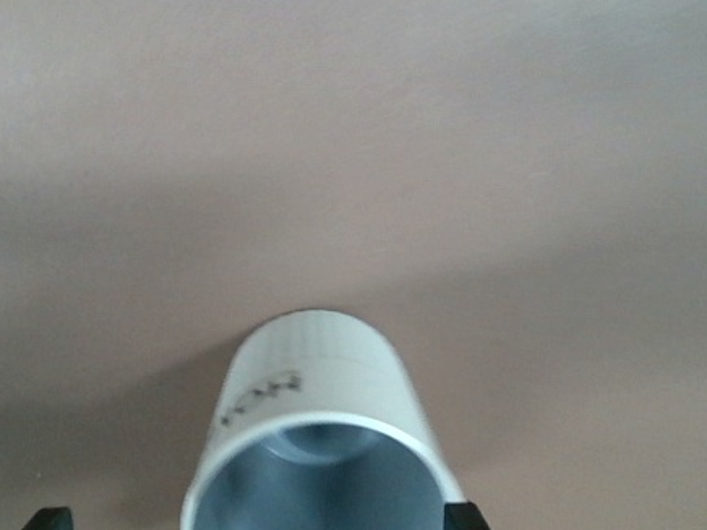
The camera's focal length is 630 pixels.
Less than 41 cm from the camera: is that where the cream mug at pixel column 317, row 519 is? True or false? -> true
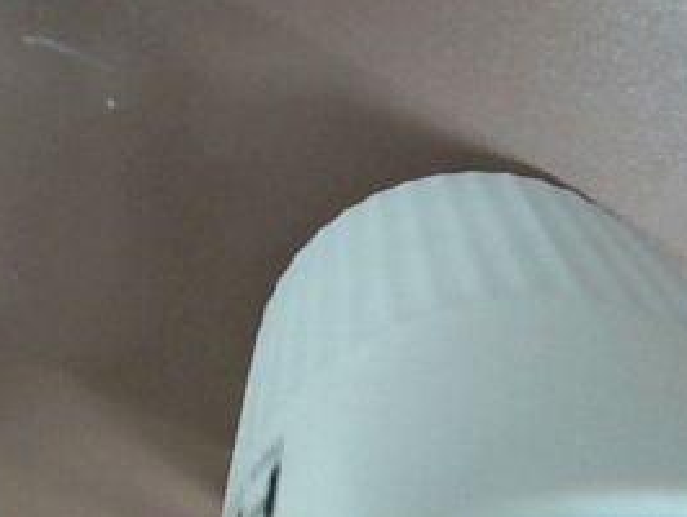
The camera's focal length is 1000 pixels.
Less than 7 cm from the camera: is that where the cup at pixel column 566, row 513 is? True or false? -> false
